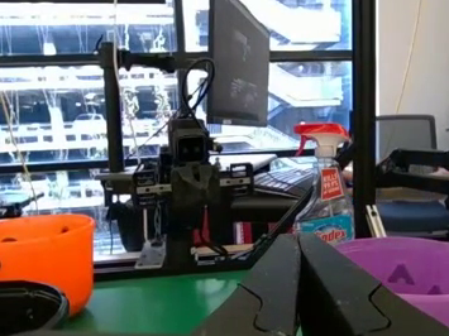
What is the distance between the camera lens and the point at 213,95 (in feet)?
3.38

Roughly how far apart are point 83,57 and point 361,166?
3.09 m

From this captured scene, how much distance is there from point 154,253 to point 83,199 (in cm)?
280.6

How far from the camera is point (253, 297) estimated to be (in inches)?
2.70

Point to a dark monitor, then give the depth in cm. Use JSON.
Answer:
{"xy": [240, 55], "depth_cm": 120.4}

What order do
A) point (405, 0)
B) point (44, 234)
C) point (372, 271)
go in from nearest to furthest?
point (372, 271) → point (44, 234) → point (405, 0)

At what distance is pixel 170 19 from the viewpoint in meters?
3.47

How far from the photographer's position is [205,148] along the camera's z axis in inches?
25.38

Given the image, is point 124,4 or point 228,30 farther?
point 124,4

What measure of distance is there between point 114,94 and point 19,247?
0.79 m

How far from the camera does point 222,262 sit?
76.8cm

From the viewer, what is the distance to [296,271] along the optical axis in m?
0.08

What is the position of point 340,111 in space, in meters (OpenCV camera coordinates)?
(1.042, -0.501, 3.634)

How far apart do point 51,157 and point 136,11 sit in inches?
54.32

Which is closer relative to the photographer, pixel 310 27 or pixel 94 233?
pixel 94 233

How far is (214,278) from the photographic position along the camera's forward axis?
73.3 cm

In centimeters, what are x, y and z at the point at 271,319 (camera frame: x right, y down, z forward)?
(0.7, 2.3, 6.2)

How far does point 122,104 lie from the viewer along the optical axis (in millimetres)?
1265
